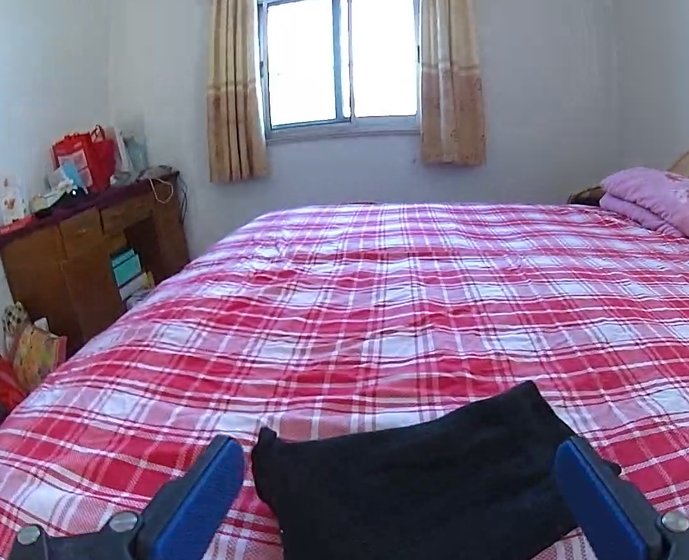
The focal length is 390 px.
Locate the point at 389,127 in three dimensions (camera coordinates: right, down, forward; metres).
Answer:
(0.216, -0.817, 1.964)

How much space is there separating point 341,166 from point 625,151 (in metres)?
1.614

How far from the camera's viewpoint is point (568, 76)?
5.561 feet

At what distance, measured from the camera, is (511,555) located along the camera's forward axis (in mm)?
180

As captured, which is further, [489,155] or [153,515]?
[489,155]

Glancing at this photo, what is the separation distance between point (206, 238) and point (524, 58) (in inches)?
81.77

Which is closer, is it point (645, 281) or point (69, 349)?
point (645, 281)

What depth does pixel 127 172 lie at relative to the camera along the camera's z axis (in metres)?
1.920

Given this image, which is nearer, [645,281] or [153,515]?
[153,515]

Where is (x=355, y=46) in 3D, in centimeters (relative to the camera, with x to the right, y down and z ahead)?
(1.6, -129.8, 188.1)

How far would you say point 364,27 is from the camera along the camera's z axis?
72.27 inches

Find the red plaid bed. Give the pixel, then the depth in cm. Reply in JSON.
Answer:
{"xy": [442, 308], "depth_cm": 54.4}

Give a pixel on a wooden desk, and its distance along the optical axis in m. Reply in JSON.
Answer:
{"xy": [85, 250], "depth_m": 1.379}

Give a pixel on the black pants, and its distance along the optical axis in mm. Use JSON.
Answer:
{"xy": [416, 506], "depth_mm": 238}

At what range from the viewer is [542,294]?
1.871ft

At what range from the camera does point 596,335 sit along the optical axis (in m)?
0.436

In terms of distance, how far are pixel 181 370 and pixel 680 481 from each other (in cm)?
53.1

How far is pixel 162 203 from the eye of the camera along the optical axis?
1.974m

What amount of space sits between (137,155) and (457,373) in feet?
7.725

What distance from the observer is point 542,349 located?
1.398 feet

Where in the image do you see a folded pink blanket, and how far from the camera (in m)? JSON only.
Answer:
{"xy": [671, 203], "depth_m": 0.896}
